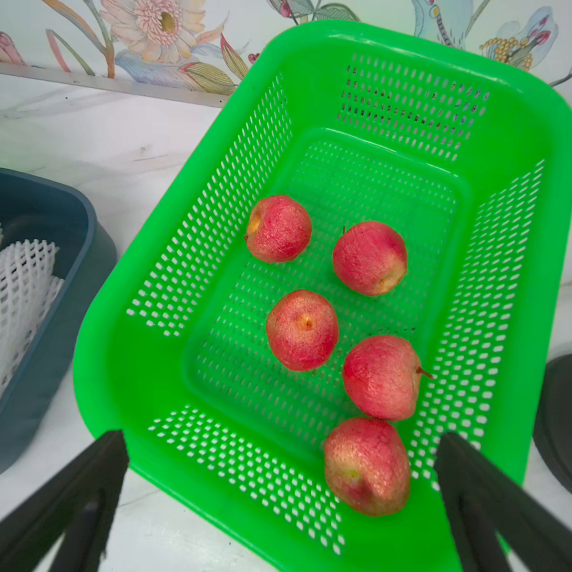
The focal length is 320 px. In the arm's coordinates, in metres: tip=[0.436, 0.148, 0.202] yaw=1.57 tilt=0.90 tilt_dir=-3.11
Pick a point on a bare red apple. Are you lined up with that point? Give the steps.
Bare red apple: pixel (368, 465)
Spot straight below the gripper: (289, 442)
Gap right in the picture ≈ 0.052 m
Gap up in the picture ≈ -0.011 m
Picture right, in the arm's axes = (cos(yaw), sin(yaw)) = (cos(1.57), sin(1.57)) = (0.001, 1.000)
Picture up, in the arm's axes = (-sin(yaw), cos(yaw)) = (-1.000, 0.001)
Move = gap right × picture right + gap up × picture up = 0.052 × (0.001, 1.000) + (-0.011) × (-1.000, 0.001) = (0.011, 0.052) m
Goal = tip + move = (0.436, 0.148) + (0.011, 0.052) = (0.447, 0.200) m
Distance to move = √(0.011² + 0.052²) = 0.053 m
Lined up (within 0.02 m)? 0.053 ≥ 0.02, so no
